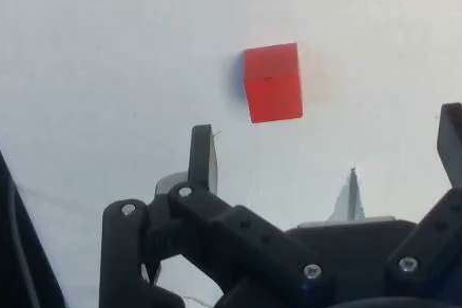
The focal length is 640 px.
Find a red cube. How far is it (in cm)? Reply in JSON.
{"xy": [271, 66], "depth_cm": 57.2}
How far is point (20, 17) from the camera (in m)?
0.583
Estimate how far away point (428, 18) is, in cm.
57.3
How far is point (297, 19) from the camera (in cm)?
57.6
